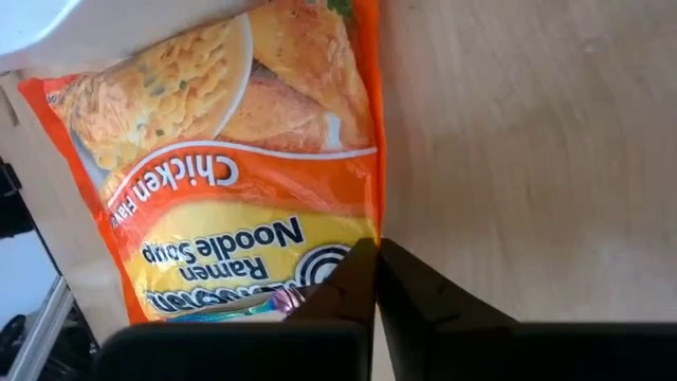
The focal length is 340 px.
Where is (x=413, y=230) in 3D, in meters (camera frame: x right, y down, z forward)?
(0.024, 0.012, 0.114)

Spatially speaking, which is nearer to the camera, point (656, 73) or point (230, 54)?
point (656, 73)

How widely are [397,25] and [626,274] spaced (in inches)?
3.48

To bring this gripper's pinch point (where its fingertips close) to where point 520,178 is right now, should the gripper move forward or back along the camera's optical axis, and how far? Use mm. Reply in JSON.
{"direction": "back", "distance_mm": 18}

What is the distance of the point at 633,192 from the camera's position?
3.13 inches

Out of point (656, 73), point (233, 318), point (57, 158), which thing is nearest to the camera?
point (656, 73)

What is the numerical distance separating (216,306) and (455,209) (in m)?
0.09

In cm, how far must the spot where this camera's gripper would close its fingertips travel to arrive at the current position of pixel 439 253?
2.2

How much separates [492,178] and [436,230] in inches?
0.96

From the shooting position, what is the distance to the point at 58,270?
1.132 ft

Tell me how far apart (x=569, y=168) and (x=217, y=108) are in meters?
0.10

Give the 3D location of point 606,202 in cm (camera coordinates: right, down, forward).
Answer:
(6.5, 0.2, 8.3)

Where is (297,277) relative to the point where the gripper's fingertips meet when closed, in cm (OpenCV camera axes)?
(-2.4, 0.9, 0.2)

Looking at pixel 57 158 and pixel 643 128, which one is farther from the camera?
pixel 57 158

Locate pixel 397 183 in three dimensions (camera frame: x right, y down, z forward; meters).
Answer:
(0.018, -0.003, 0.111)

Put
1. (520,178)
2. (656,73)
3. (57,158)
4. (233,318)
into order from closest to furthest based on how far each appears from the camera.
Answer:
1. (656,73)
2. (520,178)
3. (233,318)
4. (57,158)

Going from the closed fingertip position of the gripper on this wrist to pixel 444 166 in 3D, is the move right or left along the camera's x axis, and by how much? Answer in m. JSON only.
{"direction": "right", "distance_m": 0.020}

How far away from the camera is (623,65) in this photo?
0.07 m

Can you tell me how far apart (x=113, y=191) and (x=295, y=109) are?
0.266 ft

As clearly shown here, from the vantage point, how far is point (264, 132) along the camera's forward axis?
3.83 inches

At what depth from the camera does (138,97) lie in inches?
4.32

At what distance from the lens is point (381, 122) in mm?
98

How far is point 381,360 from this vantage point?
142 mm

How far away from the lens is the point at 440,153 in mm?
100

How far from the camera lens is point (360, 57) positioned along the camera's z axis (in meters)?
0.09

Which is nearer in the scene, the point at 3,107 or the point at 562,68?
the point at 562,68

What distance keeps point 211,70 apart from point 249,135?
22 mm
